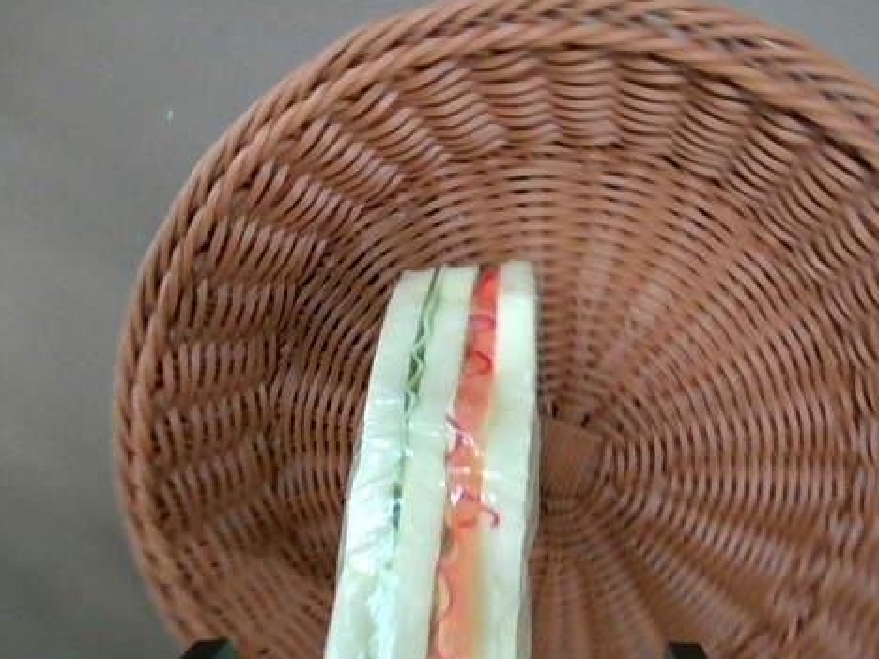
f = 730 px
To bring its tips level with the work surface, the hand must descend 133 mm.
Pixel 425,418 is 73 mm above the work surface.
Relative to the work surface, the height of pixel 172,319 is 48 mm.
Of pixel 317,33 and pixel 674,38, pixel 674,38 is higher.
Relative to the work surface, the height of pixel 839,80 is 57 mm.
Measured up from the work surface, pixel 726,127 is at 38 mm.
